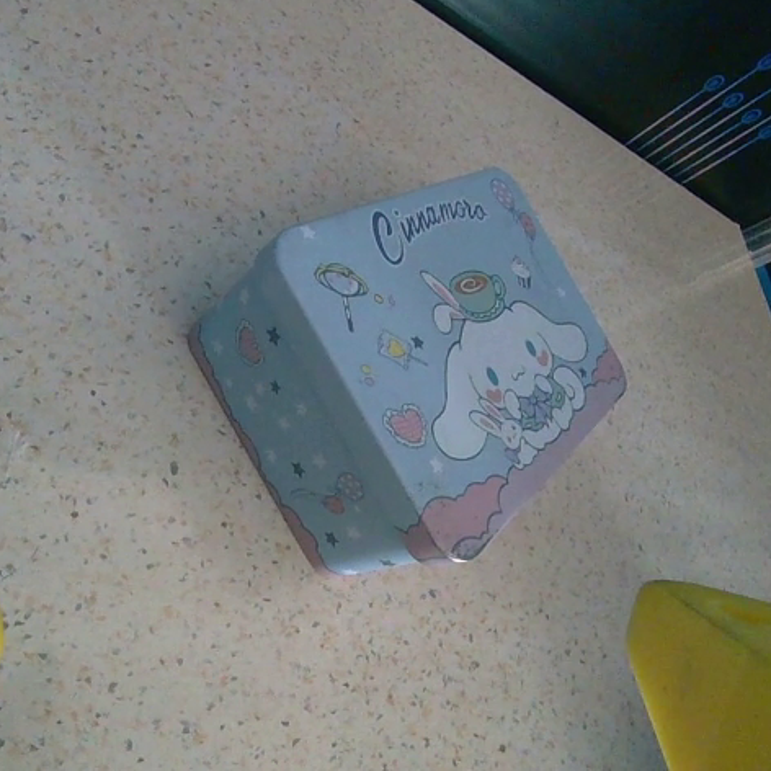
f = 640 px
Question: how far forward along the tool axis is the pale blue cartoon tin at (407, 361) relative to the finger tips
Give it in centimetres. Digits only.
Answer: 14

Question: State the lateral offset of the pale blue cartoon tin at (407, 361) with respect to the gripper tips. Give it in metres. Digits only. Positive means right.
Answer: +0.03

